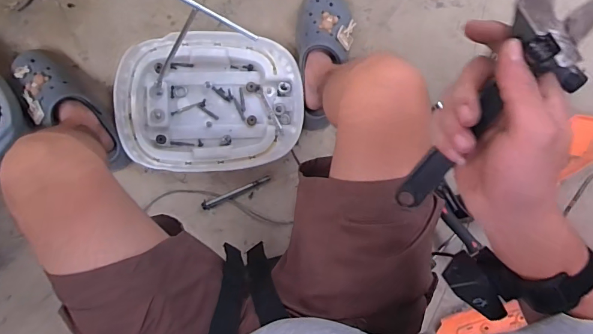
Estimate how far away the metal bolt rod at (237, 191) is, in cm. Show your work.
Edges: (202, 207), (270, 179)
Physical size ≈ 15.0 cm
Apparent size = √((270 − 202)² + (207 − 179)²) = 74 px
Focal length ≈ 400 px
Distance = focal length × physical size ÷ apparent size = 400 × 15.0 ÷ 74 = 81.1 cm
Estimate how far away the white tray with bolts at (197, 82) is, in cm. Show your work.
Edges: (113, 101), (303, 101)
Physical size ≈ 37.7 cm
Apparent size = 303 − 113 = 190 px
Distance = focal length × physical size ÷ apparent size = 400 × 37.7 ÷ 190 = 79.4 cm
